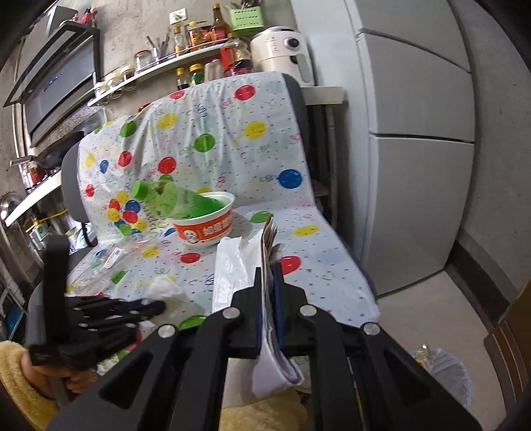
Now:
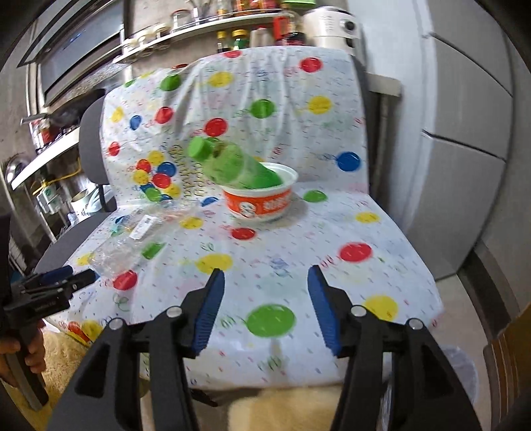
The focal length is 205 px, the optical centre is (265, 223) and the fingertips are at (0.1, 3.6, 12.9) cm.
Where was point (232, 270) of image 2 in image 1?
[175, 289]
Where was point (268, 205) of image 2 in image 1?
[208, 230]
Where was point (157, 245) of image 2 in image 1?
[122, 272]
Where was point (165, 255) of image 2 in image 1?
[126, 279]
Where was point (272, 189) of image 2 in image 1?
[208, 215]
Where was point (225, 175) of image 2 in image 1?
[170, 208]
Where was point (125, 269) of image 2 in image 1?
[98, 292]
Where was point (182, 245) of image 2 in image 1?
[140, 271]
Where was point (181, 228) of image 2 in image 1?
[141, 257]
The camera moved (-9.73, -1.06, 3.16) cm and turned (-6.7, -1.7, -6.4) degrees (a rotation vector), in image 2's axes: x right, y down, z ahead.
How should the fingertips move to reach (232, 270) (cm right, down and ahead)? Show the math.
Match in image 1: (175, 289)
Lens distortion: too large to triangulate
Depth by eye ≈ 26.9 cm
Right of the camera = (x - centre x) · depth / focal length = (232 - 265) · 26.9 / 205 = -4.3 cm
Down from the camera = (y - centre y) · depth / focal length = (270 - 223) · 26.9 / 205 = 6.2 cm
From the fingertips = (right, down, depth) - fingertips = (-4.3, 6.2, 26.9) - (0.1, 3.6, 12.9) = (-4.4, 2.6, 14.0) cm
Between the fingers? no
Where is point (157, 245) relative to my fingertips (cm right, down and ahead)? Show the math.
Match in image 1: (122, 272)
Lens distortion: too large to triangulate
Depth by eye ≈ 30.6 cm
Right of the camera ≈ -17.9 cm
Down from the camera ≈ 3.6 cm
From the fingertips = (right, down, depth) - fingertips = (-17.9, 3.6, 30.6) - (0.1, 3.6, 12.9) = (-18.0, 0.0, 17.7) cm
Between the fingers? no
